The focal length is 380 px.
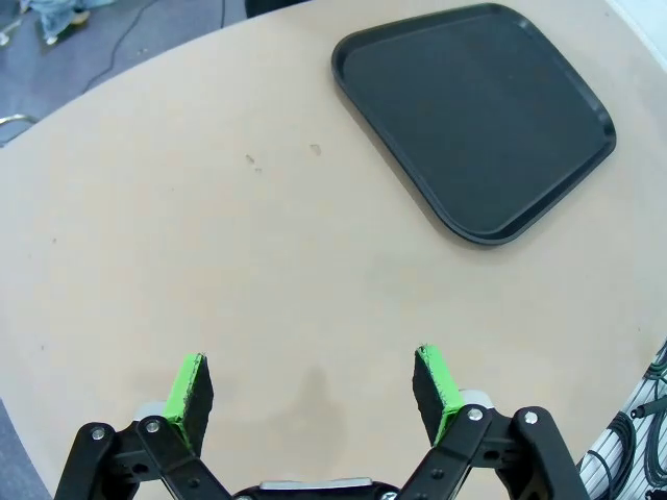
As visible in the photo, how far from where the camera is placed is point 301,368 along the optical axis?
10.63 inches

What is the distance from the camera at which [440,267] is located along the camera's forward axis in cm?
30.6

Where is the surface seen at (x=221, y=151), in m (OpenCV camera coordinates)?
(-0.095, -0.088, 0.303)

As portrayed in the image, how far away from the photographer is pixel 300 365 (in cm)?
27.1

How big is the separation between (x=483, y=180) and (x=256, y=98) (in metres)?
0.223

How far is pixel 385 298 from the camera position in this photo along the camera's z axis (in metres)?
0.293

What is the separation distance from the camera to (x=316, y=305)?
0.930 feet

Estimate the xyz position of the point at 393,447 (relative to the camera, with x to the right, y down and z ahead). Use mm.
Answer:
(47, 148, 264)

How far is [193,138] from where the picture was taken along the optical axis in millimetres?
303

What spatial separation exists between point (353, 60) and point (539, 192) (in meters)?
0.229

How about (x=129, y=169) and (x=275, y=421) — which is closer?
(x=275, y=421)

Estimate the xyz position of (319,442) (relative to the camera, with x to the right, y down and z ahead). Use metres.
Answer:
(-0.010, 0.139, 0.258)

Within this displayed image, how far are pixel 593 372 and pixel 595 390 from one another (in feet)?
0.063

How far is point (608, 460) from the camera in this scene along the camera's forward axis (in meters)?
0.418

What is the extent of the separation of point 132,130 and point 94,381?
218 mm

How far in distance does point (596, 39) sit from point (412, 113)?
0.463 meters

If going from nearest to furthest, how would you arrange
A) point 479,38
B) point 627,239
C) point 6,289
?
point 6,289 < point 627,239 < point 479,38

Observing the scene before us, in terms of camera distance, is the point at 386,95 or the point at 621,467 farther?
the point at 621,467

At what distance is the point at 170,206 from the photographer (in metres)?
0.285

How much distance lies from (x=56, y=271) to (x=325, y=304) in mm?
228

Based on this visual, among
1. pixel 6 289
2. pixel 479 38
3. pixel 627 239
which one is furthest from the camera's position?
pixel 479 38

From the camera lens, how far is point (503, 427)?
0.093 meters
